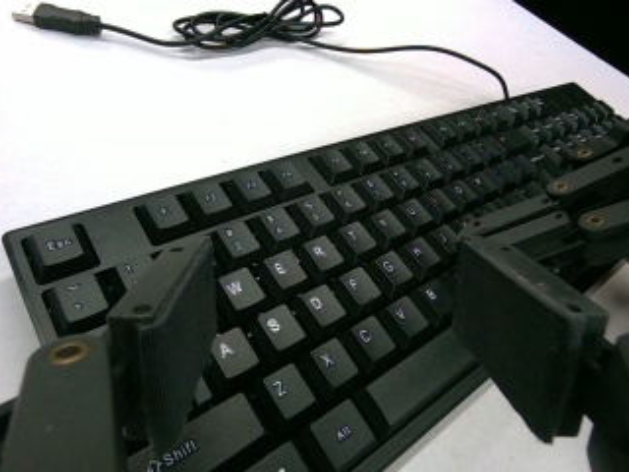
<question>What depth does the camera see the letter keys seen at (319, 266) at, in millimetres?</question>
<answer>Depth: 166 millimetres.</answer>
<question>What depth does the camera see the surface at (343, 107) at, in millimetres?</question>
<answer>Depth: 281 millimetres.</answer>
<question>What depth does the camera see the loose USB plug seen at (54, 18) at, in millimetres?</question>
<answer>Depth: 240 millimetres.</answer>
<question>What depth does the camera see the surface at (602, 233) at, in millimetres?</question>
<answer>Depth: 157 millimetres.</answer>
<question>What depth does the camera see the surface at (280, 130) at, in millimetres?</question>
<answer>Depth: 247 millimetres.</answer>
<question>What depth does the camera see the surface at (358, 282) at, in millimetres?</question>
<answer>Depth: 168 millimetres.</answer>
